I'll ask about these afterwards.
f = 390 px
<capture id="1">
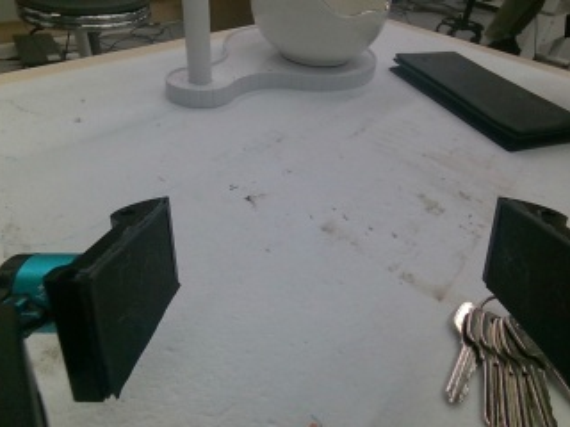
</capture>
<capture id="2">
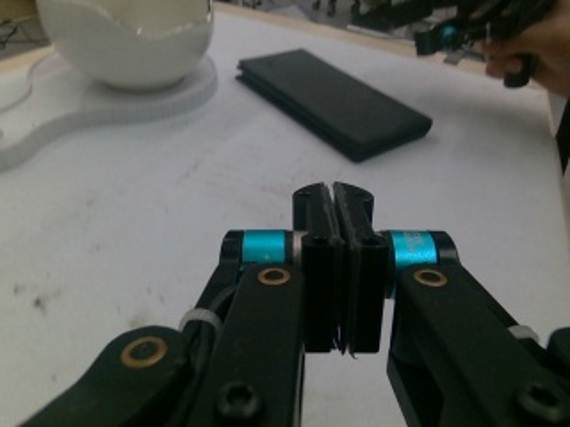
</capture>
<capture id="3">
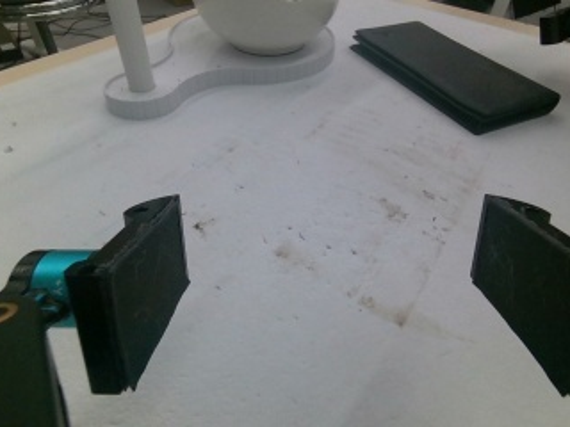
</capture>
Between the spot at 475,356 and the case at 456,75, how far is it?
approximately 26.8 cm
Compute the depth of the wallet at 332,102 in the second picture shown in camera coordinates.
approximately 35.5 cm
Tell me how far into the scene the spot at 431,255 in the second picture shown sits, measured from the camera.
approximately 8.5 cm
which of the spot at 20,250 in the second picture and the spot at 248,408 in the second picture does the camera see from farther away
the spot at 20,250 in the second picture
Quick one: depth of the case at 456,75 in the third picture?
approximately 34.4 cm
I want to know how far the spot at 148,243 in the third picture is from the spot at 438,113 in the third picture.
approximately 31.1 cm
